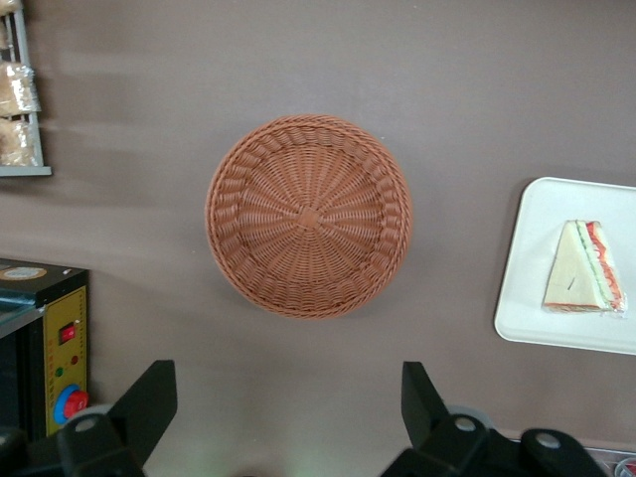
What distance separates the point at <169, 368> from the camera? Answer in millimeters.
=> 143
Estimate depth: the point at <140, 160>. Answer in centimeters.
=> 59.1
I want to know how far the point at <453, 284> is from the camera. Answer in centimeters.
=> 61.9
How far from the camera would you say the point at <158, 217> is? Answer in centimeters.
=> 60.8
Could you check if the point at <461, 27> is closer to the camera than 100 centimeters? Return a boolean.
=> True
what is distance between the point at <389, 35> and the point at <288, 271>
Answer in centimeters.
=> 37.6
